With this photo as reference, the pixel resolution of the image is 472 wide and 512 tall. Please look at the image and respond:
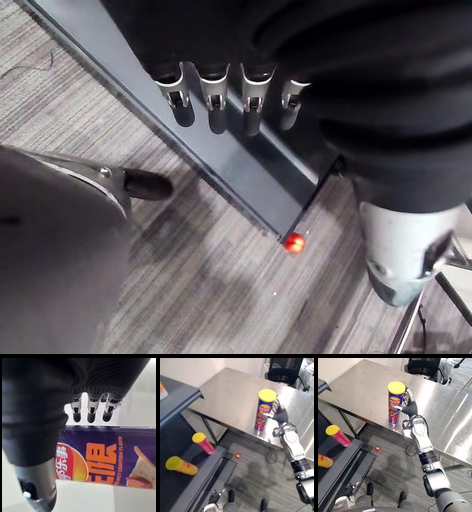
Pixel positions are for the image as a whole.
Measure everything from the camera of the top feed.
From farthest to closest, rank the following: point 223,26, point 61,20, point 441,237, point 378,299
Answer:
point 378,299 → point 61,20 → point 441,237 → point 223,26

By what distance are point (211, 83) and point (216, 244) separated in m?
0.536

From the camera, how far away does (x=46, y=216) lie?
131 millimetres

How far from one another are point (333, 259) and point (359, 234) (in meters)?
0.137

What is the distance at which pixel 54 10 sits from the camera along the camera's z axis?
38.4cm

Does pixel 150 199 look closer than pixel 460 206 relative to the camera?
No

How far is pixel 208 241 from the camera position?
603 mm

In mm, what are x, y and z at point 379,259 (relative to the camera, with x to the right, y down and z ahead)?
(66, 37, 110)

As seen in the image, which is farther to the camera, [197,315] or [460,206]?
[197,315]

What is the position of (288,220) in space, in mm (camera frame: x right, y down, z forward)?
(107, 88, 532)

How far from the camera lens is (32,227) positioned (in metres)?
0.120

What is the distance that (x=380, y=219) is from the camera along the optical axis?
9.3cm

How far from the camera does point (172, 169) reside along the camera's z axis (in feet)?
1.900

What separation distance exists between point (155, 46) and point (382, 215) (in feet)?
0.349

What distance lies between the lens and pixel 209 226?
23.87 inches

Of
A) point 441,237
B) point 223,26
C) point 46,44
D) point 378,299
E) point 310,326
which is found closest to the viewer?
point 223,26

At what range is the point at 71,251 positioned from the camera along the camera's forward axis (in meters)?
0.139

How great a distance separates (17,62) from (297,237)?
77.8 cm

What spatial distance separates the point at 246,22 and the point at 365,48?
1.24 inches

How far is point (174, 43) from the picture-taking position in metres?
0.076

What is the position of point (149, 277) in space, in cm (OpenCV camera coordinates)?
(-22.9, 22.8, 54.6)

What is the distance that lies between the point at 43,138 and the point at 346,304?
3.166 ft

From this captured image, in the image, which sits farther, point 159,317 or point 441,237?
point 159,317
